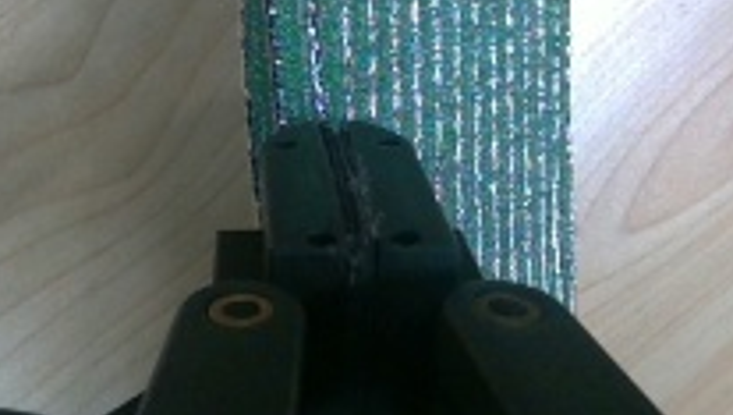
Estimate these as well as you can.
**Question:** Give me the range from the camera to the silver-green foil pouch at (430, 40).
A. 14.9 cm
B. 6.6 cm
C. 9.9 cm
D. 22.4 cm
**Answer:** A

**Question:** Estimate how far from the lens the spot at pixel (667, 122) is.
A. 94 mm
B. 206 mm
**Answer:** B

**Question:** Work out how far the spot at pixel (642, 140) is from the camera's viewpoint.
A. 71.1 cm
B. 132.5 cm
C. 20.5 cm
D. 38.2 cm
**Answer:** C

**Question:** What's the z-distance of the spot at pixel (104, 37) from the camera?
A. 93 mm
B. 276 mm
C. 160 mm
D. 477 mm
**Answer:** C

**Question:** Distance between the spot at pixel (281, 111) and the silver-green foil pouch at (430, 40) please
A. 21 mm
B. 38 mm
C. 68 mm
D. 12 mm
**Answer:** B

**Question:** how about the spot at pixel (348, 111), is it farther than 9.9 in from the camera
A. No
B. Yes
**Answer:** A

